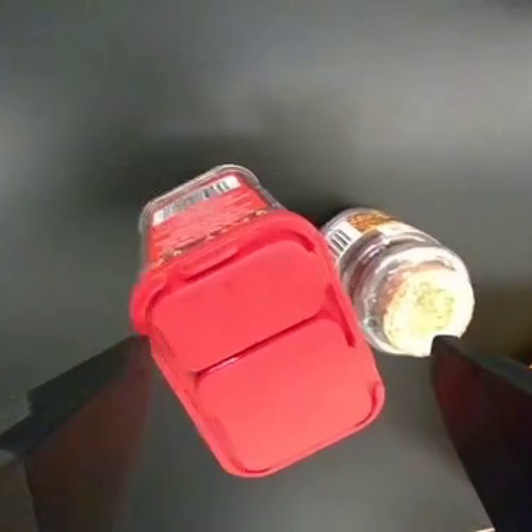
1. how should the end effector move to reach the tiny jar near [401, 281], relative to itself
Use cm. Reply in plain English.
3.5 cm right, 0.4 cm up and 3.6 cm forward, relative to the hand.
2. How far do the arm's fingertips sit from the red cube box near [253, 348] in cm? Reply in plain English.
1.0 cm in a straight line.
